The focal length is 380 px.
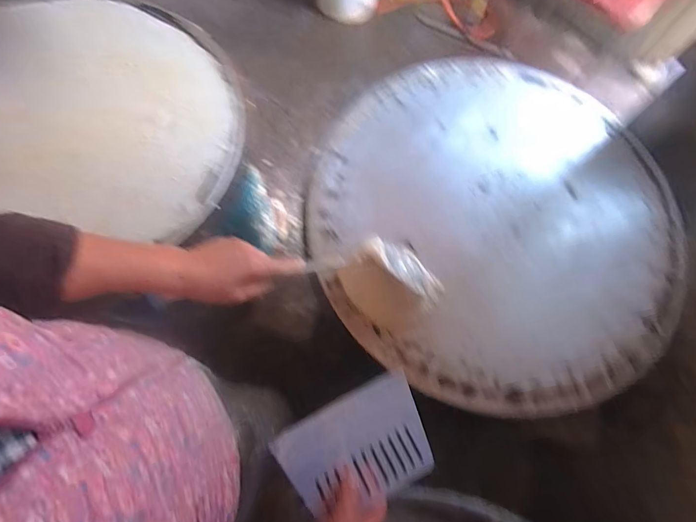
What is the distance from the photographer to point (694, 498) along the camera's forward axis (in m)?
0.65

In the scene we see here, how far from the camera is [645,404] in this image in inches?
31.61

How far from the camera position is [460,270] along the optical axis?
58.1 centimetres

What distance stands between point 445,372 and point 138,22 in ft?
2.82

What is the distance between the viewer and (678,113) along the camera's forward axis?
90.3cm

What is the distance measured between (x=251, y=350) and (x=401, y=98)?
2.767 ft

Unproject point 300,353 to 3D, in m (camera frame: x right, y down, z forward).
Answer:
(-0.155, 0.313, 1.260)

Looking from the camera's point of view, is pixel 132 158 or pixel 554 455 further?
pixel 554 455

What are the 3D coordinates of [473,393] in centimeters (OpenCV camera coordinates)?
(18.2, 19.2, 53.1)

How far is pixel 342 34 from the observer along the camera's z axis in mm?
1817

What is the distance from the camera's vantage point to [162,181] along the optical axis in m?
0.65

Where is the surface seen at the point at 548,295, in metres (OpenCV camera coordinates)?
(0.309, 0.053, 0.565)

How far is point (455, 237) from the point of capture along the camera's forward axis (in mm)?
604

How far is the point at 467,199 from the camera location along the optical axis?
0.63 meters

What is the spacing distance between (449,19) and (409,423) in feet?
6.31

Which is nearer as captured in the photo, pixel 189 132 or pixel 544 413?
pixel 544 413

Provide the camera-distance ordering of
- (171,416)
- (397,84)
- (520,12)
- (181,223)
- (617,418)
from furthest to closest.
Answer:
(520,12) > (617,418) > (397,84) > (181,223) > (171,416)

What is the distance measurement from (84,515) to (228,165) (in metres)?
0.56

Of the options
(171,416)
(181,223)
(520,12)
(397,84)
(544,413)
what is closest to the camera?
(171,416)

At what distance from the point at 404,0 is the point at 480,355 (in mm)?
1840

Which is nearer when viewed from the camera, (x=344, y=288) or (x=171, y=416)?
(x=171, y=416)

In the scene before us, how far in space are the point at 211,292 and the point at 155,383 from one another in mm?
114

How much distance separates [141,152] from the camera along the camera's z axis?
66.7cm
